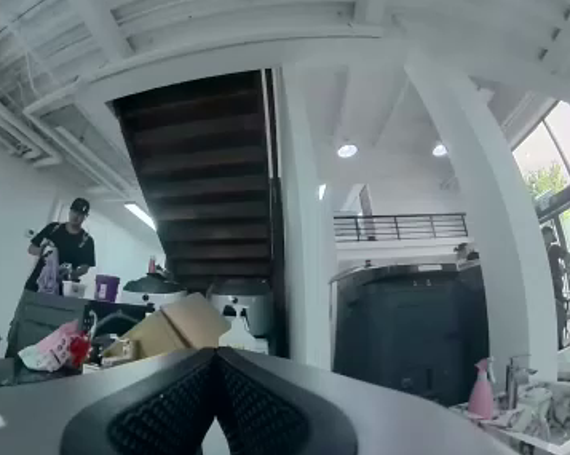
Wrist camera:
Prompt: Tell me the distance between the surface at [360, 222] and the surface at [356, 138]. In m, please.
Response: 2.111 m

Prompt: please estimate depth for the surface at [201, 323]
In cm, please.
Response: 83.8 cm

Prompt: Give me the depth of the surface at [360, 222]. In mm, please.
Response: 6430 mm

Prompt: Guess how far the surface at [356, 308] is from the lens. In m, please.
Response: 1.036 m

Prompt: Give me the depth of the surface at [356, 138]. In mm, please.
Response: 5772 mm

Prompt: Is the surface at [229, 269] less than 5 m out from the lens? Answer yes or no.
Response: yes

